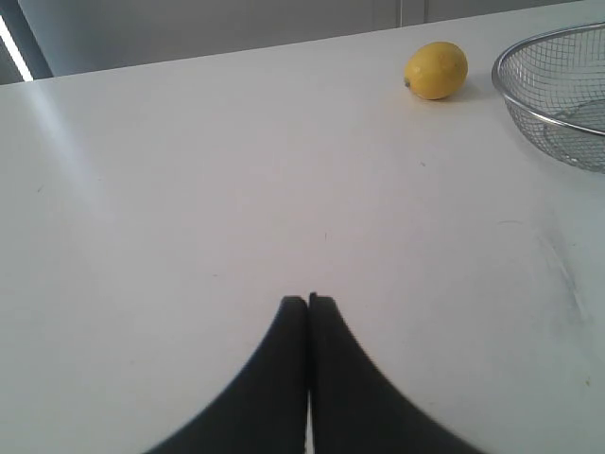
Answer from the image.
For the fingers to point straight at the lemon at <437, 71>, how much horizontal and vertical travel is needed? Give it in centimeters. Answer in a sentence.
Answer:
Move 13.2 centimetres right and 3.4 centimetres up.
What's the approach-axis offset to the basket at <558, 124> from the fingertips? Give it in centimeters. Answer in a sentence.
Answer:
The basket at <558, 124> is 22.3 centimetres ahead.
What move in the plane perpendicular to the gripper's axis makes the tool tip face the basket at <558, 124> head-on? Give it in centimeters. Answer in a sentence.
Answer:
Move 17.6 centimetres right and 1.1 centimetres up.
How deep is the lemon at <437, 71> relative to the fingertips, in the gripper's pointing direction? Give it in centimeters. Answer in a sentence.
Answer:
I'd say 37.9 centimetres.
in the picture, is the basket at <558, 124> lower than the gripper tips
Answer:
No.
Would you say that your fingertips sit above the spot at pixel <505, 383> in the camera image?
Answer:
Yes.
